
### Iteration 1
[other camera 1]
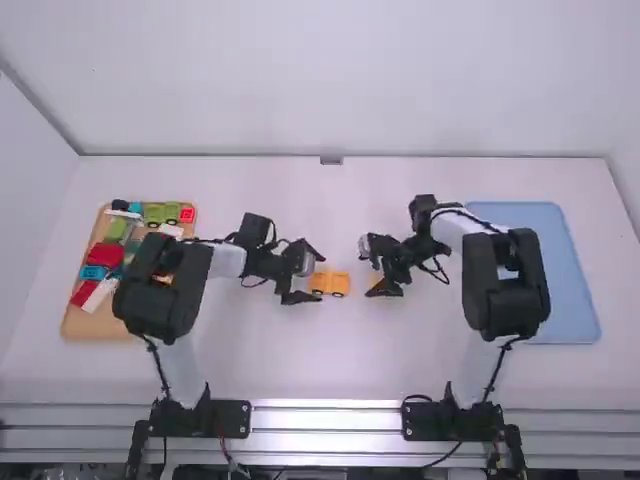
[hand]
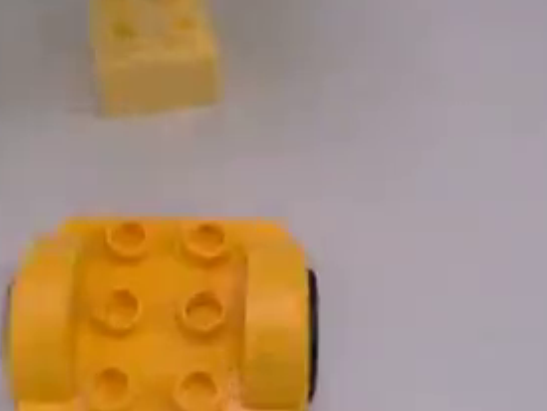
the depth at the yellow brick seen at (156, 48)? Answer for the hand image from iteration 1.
About 0.199m


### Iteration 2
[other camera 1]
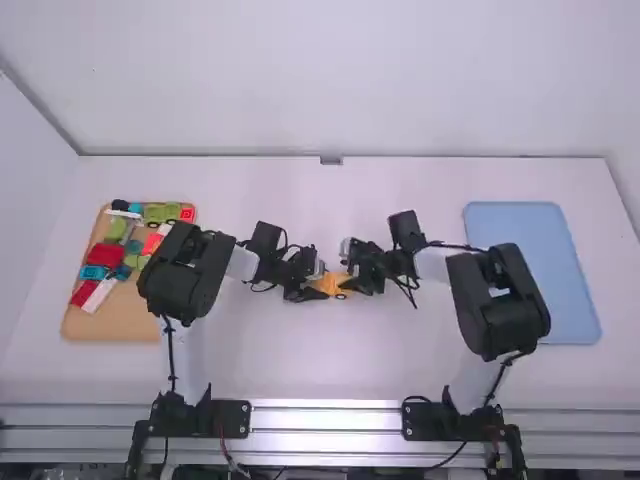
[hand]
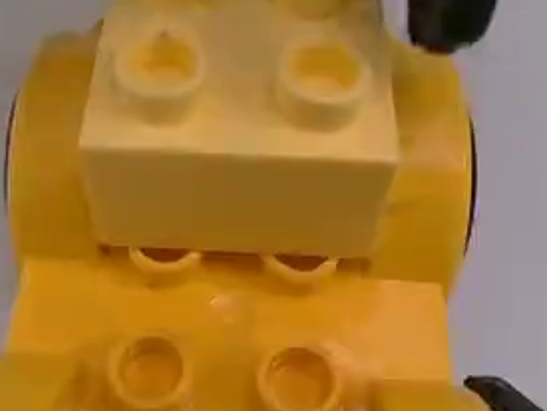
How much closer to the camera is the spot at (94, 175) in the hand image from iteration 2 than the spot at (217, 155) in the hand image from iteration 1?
0.124m

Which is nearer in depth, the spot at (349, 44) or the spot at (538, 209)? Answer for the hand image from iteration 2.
The spot at (349, 44)

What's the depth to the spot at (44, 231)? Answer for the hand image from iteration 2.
About 0.090m

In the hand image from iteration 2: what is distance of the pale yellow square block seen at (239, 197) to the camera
About 0.082m

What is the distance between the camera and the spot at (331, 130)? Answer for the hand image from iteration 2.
About 0.079m

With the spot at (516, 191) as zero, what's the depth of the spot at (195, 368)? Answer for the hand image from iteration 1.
About -0.059m

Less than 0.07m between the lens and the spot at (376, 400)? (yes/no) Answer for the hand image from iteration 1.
No

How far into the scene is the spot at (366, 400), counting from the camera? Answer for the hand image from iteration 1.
About 0.168m

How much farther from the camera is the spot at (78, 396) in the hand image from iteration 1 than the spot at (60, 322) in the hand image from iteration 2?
0.054m

